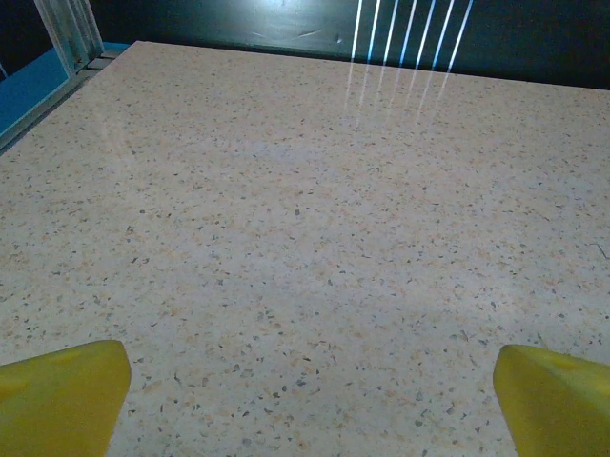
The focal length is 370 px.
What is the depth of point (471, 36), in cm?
39.7
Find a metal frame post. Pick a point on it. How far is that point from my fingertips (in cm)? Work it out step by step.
Where the fingertips would meet: at (310, 364), depth ≈ 9.3 cm
Metal frame post: at (67, 29), depth ≈ 41.3 cm
Ahead = object depth - fingertip depth = 41.3 - 9.3 = 32.0 cm
Right of the fingertips ≈ -26.9 cm
Down from the fingertips ≈ -25.8 cm
Distance = √(ahead² + right² + down²) = √(32.0² + (-26.9)² + (-25.8)²) = 49.1 cm
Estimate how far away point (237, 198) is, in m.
0.250
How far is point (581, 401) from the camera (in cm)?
6.5
